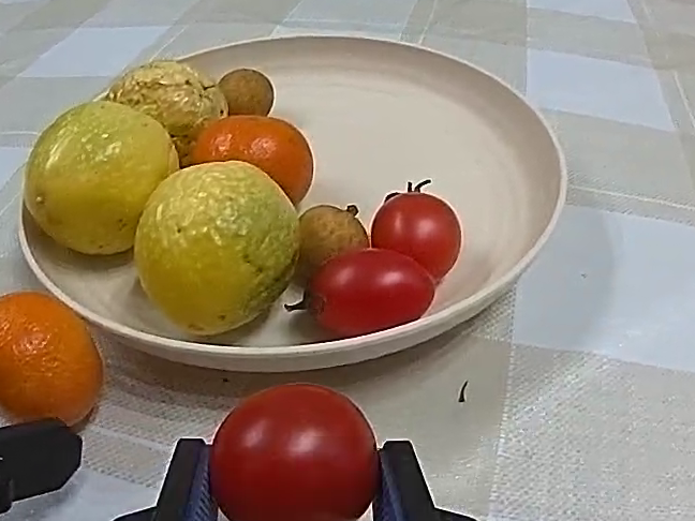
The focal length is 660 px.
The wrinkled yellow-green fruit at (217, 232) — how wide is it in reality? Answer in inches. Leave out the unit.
1.9

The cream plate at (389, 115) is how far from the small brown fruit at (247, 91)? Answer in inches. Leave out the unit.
2.6

